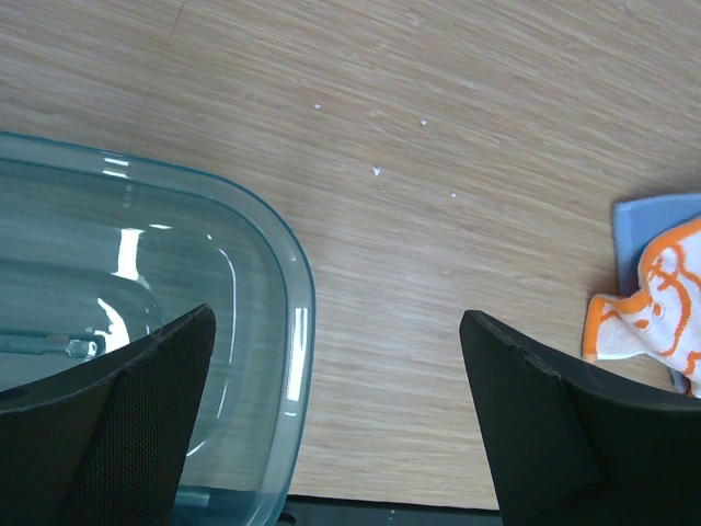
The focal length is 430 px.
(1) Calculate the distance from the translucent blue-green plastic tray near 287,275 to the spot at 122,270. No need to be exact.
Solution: 13 cm
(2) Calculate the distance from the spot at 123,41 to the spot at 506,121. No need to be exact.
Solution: 28 cm
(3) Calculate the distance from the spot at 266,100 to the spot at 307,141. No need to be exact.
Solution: 4 cm
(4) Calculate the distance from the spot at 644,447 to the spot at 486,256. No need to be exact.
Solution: 31 cm
